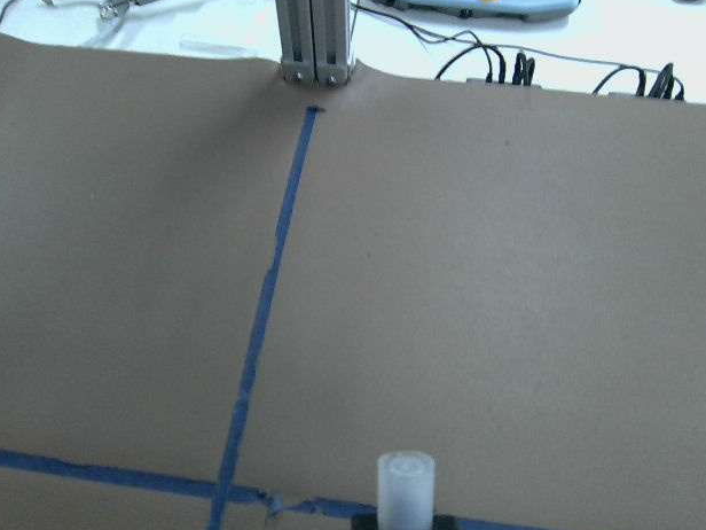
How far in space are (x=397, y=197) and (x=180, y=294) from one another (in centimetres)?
19.4

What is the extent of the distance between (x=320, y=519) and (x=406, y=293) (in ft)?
0.553

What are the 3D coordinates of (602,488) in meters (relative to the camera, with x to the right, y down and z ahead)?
(0.158, 0.142, 0.335)

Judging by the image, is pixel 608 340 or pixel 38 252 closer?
pixel 608 340

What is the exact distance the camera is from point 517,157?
0.477 meters

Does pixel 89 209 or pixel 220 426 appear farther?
pixel 89 209

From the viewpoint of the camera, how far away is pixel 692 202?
1.479 feet

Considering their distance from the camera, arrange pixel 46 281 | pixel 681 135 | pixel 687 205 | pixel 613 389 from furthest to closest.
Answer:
1. pixel 681 135
2. pixel 687 205
3. pixel 46 281
4. pixel 613 389

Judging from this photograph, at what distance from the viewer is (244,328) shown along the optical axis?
393 mm

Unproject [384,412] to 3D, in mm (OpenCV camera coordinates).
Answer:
(21, 100, 361)

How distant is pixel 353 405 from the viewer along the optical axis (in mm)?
364

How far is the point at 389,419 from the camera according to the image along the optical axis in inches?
14.11

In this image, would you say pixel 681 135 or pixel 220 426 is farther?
pixel 681 135

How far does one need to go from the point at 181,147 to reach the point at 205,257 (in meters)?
0.124

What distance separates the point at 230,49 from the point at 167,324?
1.478ft

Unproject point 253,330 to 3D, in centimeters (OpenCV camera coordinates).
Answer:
(-7.3, 4.9, 39.2)

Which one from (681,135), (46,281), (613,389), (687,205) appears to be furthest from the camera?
(681,135)

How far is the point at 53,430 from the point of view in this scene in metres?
0.356

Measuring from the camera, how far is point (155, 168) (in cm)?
47.4

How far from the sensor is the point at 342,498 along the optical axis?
0.333 m

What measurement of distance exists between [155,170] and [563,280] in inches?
14.10

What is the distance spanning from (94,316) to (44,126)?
8.62 inches

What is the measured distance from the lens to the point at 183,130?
49.7 cm
